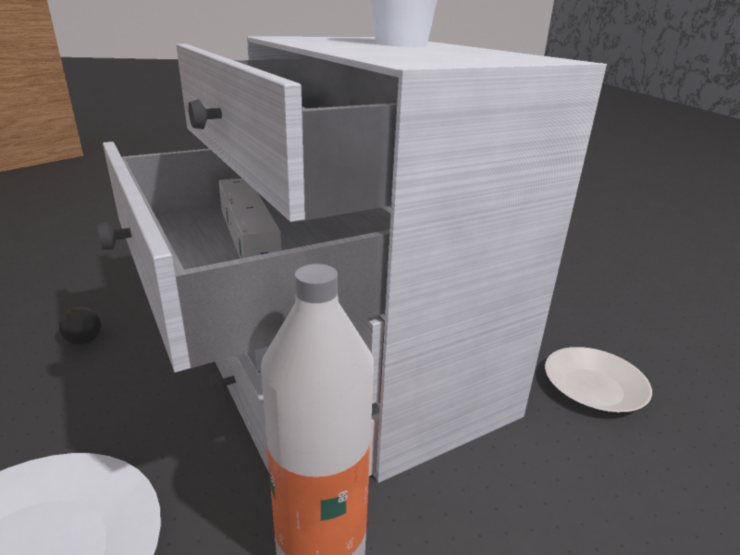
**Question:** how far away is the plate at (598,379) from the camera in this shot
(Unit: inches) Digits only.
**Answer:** 29.6

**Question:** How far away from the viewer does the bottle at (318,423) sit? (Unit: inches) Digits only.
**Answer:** 14.6

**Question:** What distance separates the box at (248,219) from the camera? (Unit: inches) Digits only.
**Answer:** 21.9

